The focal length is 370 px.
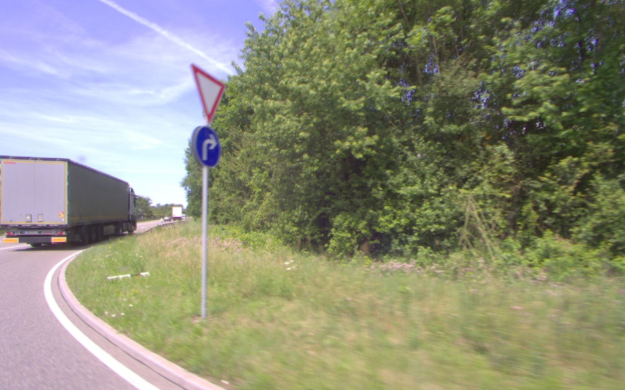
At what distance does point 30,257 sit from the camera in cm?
1316

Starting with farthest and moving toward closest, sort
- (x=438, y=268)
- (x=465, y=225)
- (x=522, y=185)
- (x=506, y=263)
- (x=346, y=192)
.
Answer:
(x=346, y=192) → (x=465, y=225) → (x=522, y=185) → (x=438, y=268) → (x=506, y=263)

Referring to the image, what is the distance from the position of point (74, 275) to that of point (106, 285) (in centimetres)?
212

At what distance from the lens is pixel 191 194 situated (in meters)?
44.6

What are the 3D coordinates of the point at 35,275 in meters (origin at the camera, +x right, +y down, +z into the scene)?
(-7.21, 2.01, 9.43)

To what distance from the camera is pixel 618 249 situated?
8.60 metres

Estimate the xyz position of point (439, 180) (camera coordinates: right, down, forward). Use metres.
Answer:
(3.87, -0.43, 11.27)

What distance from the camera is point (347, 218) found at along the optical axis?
1172 cm

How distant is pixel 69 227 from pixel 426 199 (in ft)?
53.2

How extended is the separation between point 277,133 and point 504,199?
7.31 meters

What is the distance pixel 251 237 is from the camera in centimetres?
1641

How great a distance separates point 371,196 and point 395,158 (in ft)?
4.67

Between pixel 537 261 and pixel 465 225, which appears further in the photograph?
pixel 465 225

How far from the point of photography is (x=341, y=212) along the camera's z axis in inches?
488

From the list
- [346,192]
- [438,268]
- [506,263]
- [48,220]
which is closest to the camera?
[506,263]

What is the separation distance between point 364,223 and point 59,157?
1371cm

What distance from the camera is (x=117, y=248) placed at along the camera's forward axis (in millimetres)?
15416

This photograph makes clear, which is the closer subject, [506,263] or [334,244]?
[506,263]

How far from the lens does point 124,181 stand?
2775 centimetres

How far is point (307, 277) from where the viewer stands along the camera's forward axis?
809 cm

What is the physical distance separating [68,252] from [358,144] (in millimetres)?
13103

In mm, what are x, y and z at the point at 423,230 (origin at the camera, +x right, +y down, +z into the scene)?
(3220, 996, 10602)

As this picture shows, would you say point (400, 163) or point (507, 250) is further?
point (400, 163)
